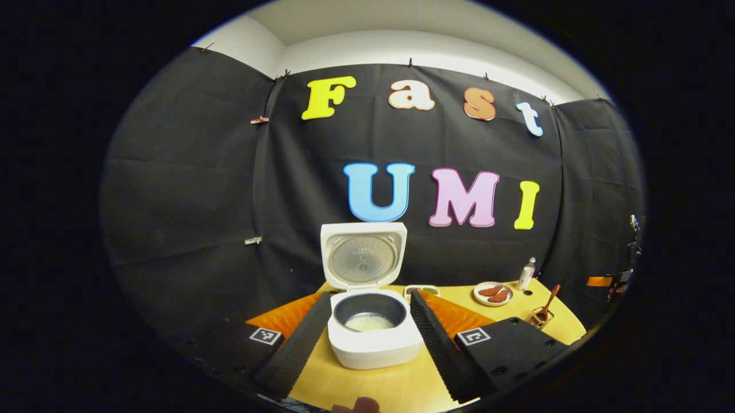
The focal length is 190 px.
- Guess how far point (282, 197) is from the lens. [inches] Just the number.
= 34.2
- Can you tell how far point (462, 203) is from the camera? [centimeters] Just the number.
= 79.2
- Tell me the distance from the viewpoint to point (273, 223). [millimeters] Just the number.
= 879
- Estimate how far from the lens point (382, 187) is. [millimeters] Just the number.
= 827
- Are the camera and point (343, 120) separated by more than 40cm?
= Yes
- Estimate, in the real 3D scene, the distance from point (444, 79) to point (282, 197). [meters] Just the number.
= 1.158
